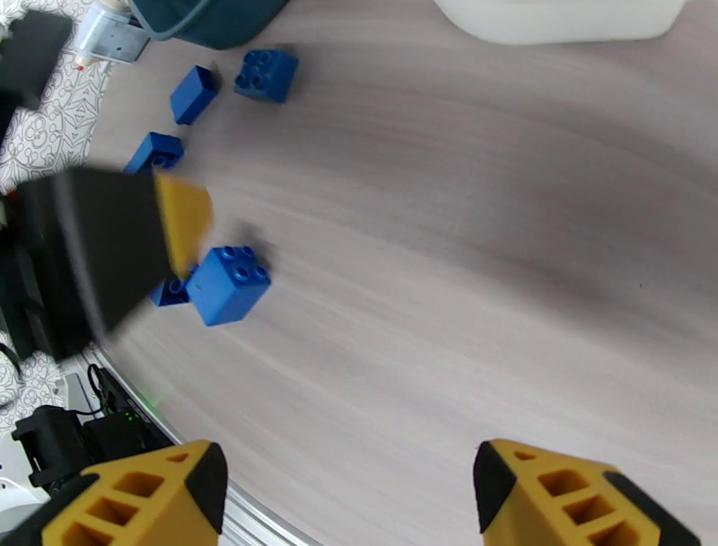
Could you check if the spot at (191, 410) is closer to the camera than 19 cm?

no

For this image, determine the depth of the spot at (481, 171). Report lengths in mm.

166 mm

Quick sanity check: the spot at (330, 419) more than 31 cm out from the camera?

no

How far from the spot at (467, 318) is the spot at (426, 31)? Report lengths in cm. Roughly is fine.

15 cm

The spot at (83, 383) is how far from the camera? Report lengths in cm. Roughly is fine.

42 cm

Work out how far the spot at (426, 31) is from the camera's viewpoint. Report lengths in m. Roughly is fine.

0.17 m

